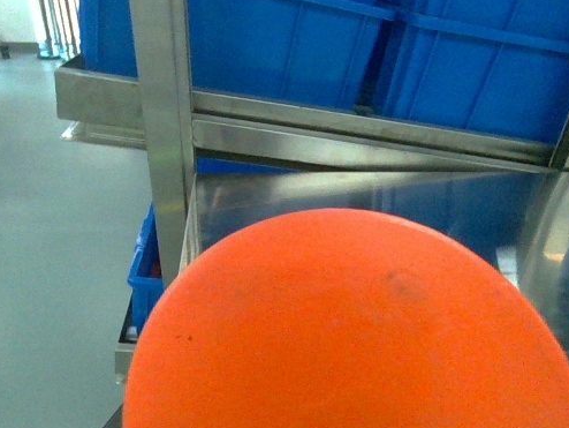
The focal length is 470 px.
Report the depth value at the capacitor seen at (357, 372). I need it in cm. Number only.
6.1
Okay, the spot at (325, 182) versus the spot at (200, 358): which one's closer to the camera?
spot at (200, 358)
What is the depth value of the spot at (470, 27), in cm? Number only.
68.8
